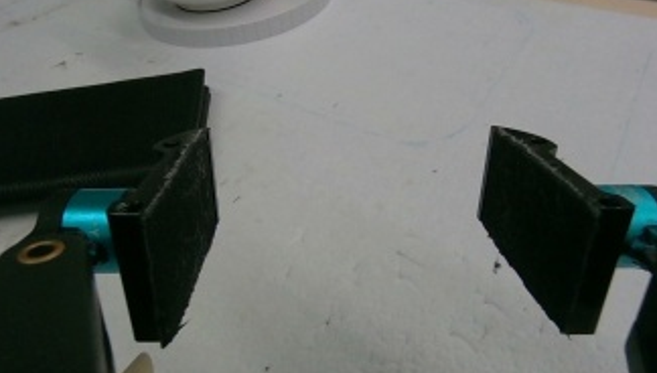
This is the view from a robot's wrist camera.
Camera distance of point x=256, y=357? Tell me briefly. Looks like 16.0 centimetres.
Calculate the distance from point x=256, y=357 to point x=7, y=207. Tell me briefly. 14.9 centimetres or so.
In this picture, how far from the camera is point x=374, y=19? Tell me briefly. 34.0 centimetres from the camera.
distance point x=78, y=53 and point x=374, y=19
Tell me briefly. I get 23.6 centimetres.
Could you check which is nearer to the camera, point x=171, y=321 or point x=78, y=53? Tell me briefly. Going with point x=171, y=321.
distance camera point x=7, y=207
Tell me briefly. It's roughly 20.9 centimetres from the lens.
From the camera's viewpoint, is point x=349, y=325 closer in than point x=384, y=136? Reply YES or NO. YES
